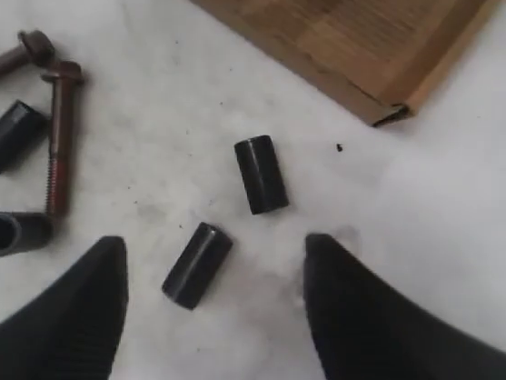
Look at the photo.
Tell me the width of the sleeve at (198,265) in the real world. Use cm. About 1.8 cm, judging by the image.
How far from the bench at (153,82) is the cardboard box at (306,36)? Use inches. Around 3.2 in, point to point.
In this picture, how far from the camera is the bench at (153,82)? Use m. 0.227 m.
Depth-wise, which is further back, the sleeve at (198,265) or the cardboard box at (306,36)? Probably the cardboard box.
